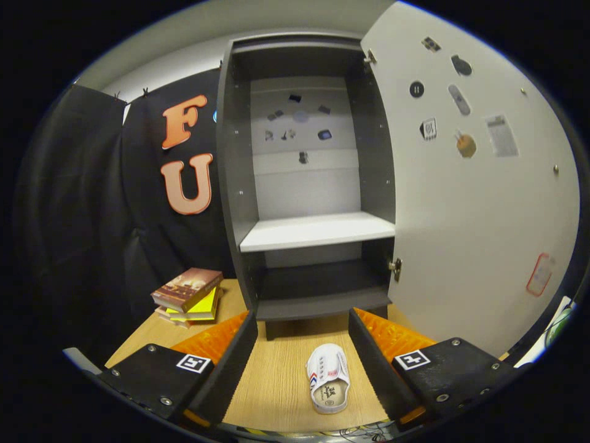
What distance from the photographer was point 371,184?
54.0cm

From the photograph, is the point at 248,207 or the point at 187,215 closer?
the point at 248,207

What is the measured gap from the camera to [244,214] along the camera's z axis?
0.466 m

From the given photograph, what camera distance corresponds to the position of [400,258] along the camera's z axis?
368 millimetres

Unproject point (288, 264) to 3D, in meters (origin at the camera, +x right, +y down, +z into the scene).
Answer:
(-0.022, 0.161, 0.640)

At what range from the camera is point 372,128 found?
1.501 ft

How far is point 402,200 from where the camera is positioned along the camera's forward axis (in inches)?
13.94

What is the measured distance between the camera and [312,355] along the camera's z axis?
34.9 centimetres

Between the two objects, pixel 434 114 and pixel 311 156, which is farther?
pixel 311 156

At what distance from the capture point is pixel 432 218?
26.7cm

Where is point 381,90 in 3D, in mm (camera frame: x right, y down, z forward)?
(189, -345, 332)

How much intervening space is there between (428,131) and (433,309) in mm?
333

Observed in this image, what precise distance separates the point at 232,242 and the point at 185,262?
0.633 metres

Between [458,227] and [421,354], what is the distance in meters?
0.234

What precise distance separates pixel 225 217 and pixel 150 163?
27.73 inches

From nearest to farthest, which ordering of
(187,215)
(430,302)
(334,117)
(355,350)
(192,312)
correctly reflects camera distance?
(430,302) → (355,350) → (192,312) → (334,117) → (187,215)

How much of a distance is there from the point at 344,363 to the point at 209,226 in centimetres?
72.7

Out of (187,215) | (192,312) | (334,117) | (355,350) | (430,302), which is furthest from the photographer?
(187,215)

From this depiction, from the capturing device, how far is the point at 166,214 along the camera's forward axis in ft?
2.541

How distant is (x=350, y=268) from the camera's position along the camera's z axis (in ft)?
1.890

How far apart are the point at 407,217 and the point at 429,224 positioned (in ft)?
0.223

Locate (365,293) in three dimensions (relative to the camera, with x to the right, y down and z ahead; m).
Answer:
(0.169, 0.198, 0.437)

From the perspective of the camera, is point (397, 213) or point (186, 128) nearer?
point (397, 213)
